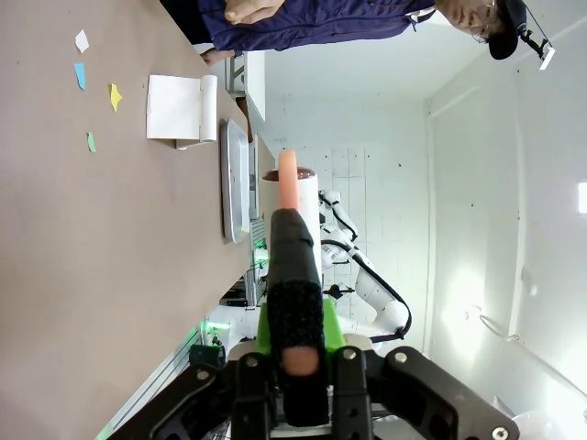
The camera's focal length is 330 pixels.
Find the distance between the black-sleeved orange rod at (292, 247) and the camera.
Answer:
13.1 cm
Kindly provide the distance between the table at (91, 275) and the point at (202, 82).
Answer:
33.9 cm
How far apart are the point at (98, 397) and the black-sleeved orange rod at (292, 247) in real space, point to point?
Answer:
33.1 cm
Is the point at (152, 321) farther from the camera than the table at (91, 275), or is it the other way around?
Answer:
the point at (152, 321)
